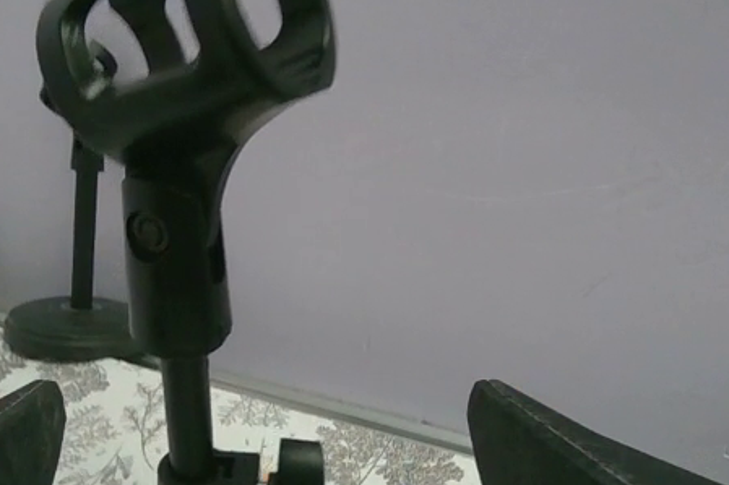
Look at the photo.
Determine how far the end effector tips are from the stand at (172, 122). About 2.3 inches.
